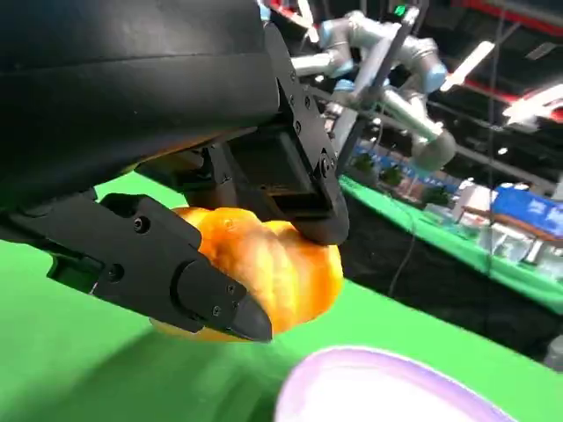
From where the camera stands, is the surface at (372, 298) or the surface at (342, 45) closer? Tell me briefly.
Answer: The nearer one is the surface at (372, 298).
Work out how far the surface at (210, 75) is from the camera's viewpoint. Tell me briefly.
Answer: I'd estimate 0.07 m.
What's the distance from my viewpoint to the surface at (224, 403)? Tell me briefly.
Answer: Looks like 0.18 m.
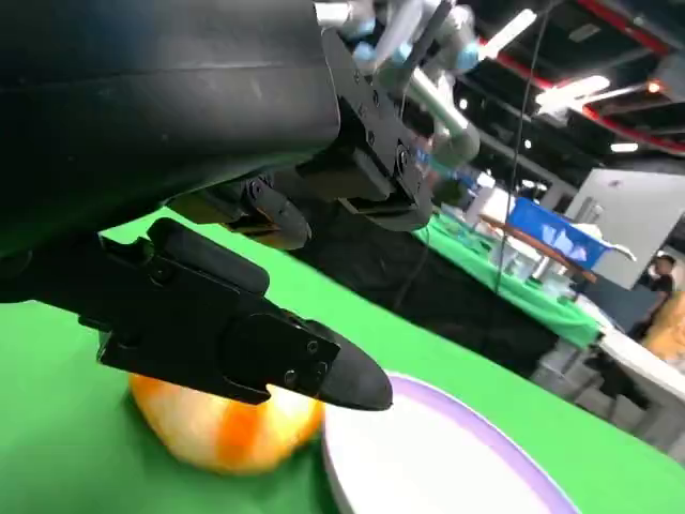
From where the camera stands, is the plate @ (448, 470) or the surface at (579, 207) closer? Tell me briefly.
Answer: The nearer one is the plate @ (448, 470).
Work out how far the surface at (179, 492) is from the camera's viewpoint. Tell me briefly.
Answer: I'd estimate 0.18 m.
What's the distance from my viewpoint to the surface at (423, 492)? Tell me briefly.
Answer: Looks like 0.26 m.
